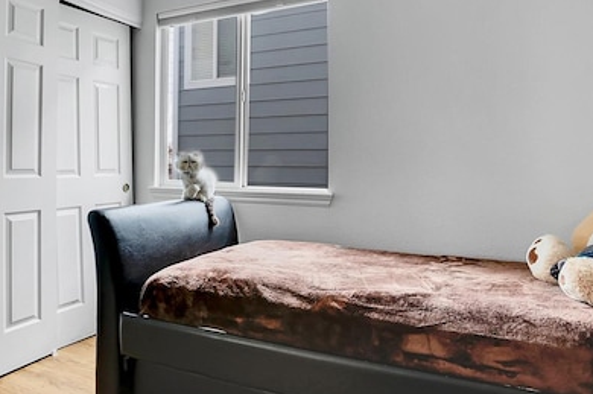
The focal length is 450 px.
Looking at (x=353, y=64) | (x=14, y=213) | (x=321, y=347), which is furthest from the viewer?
(x=353, y=64)

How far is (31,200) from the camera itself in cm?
226

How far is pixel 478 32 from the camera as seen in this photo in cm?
236

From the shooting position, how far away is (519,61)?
2306 mm

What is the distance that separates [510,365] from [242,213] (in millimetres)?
1843

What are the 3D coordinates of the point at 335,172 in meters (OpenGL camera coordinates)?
(0.21, 0.15, -2.65)

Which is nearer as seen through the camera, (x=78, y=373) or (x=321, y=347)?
(x=321, y=347)

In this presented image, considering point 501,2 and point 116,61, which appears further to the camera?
point 116,61

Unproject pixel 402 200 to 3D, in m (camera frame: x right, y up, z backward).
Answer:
(0.55, -0.01, -2.53)

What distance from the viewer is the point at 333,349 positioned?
4.88 feet

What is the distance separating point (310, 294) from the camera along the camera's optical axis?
1557 millimetres

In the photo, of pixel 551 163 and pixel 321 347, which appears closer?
pixel 321 347

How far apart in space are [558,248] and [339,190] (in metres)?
1.11

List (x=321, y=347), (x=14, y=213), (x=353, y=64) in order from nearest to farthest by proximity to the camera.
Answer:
(x=321, y=347), (x=14, y=213), (x=353, y=64)

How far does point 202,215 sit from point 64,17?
149 centimetres

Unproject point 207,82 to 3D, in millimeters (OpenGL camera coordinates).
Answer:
(-675, 854, -3268)

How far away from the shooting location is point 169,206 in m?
2.07

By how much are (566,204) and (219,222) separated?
1.67m

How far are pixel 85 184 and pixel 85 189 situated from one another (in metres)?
0.03

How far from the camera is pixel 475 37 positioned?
236cm

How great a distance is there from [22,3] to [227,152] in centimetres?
154

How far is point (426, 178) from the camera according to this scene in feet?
8.15

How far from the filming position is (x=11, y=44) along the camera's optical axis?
82.9 inches
